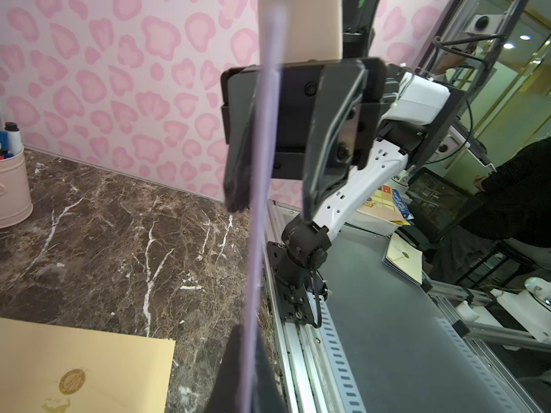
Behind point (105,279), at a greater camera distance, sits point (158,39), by 0.168 m.
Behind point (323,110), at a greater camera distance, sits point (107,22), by 0.355 m.
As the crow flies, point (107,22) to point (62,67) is 0.158 m.
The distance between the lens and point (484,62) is 0.507 m.
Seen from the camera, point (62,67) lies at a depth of 0.491 m.
